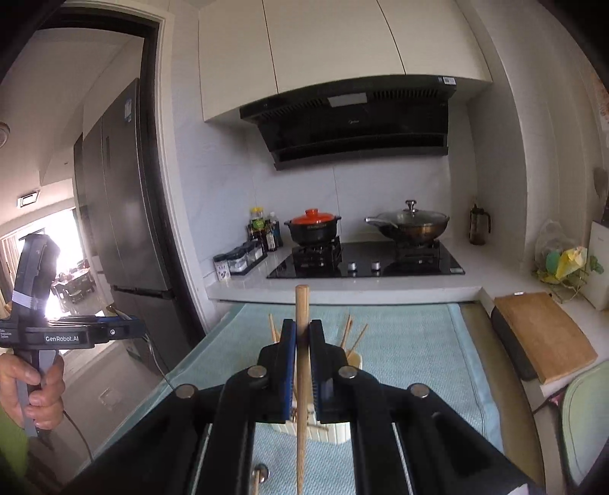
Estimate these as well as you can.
Which has more distance from the camera: the long wooden chopstick at (x=302, y=304) or the spot at pixel (x=450, y=328)? Format: JSON
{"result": "spot at pixel (x=450, y=328)"}

depth check: the spot at pixel (x=169, y=203) beyond the spot at pixel (x=205, y=283)? Format: JSON
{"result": false}

What's the camera depth reading for the spot at pixel (x=459, y=381)? Measure in centimetres. Format: JSON
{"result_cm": 36.4}

